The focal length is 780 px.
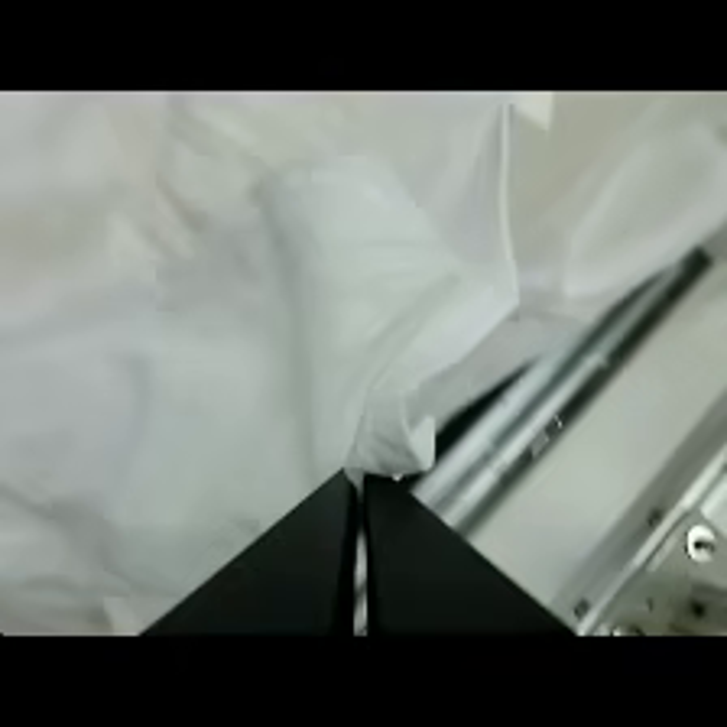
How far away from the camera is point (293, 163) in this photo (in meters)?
0.383

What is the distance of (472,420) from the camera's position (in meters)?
0.410

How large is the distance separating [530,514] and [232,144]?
0.244m

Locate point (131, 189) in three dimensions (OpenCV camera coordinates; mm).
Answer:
(-98, -88, 367)

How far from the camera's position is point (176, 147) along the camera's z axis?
375 millimetres

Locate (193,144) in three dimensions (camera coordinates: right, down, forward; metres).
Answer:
(-0.070, -0.112, 0.377)

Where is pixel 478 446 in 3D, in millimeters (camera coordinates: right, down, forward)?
(73, 37, 410)

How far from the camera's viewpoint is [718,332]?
1.501ft

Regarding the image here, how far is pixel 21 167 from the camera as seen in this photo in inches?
13.81

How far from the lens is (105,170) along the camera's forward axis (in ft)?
1.194

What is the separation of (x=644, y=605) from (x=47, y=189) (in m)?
0.349

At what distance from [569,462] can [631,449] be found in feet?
0.128

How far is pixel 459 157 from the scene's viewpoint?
40.5 centimetres

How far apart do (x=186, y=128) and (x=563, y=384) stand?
9.35 inches

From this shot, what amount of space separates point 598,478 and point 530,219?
0.146m

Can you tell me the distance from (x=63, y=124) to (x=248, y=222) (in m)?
0.095

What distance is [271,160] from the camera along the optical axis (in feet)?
1.255

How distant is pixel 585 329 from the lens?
0.432m
